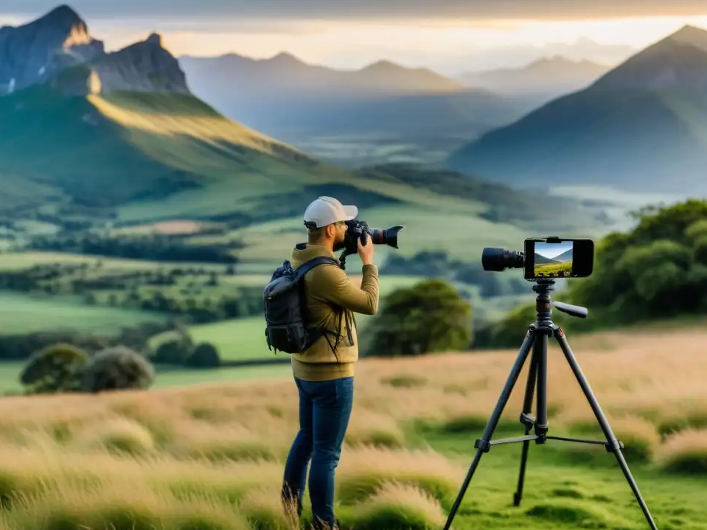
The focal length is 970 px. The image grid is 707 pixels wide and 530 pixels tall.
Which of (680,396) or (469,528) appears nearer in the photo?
(469,528)

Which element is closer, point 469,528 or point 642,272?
point 469,528

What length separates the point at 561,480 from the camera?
25.1 ft

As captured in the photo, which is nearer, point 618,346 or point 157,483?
point 157,483

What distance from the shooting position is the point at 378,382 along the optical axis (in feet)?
47.0

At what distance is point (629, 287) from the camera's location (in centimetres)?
3563

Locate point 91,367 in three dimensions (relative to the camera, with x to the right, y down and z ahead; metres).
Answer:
(-8.09, 3.16, 29.85)

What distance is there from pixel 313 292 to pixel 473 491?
2.99 m

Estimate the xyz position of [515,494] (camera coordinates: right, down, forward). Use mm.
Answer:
(1145, 1619, 6849)

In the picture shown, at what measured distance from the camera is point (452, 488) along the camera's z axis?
6902 millimetres

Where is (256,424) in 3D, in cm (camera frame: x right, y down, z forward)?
(-103, 170, 1031)

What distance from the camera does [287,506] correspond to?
574 cm

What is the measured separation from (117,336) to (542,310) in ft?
241

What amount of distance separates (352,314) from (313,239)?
0.49 metres

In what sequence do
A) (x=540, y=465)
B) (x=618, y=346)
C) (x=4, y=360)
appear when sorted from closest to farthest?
(x=540, y=465) < (x=618, y=346) < (x=4, y=360)

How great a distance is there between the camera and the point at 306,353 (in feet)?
16.9

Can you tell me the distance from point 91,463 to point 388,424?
334cm

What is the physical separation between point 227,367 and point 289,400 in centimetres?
4650

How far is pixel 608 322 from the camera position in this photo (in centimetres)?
3486

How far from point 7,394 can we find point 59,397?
19976 mm

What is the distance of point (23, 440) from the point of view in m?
10.00

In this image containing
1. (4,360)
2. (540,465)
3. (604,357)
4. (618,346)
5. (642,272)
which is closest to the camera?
(540,465)

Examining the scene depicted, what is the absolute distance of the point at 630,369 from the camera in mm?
13138
